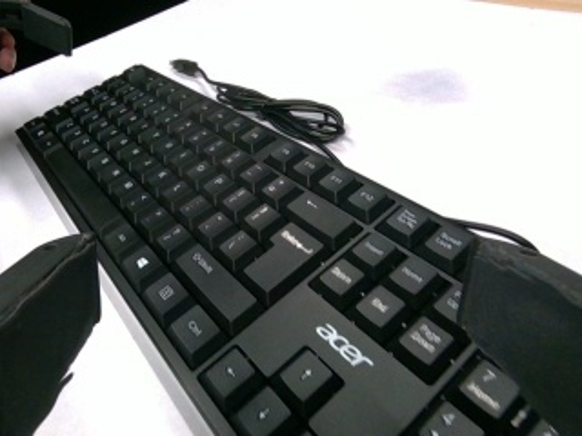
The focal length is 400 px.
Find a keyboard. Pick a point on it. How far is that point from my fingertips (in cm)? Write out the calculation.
Where the fingertips would meet: at (269, 241), depth: about 11.2 cm
Keyboard: at (284, 269), depth: about 16.7 cm
Forward = object depth - fingertip depth = 16.7 - 11.2 = 5.5 cm
Right of the fingertips: about 1.1 cm
Down from the fingertips: about 1.5 cm
Distance = sqrt(forward^2 + right^2 + down^2) = sqrt(5.5^2 + 1.1^2 + 1.5^2) = 5.8 cm
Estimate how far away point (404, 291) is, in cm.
14.9
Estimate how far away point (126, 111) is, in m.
0.30
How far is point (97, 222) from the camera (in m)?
0.22
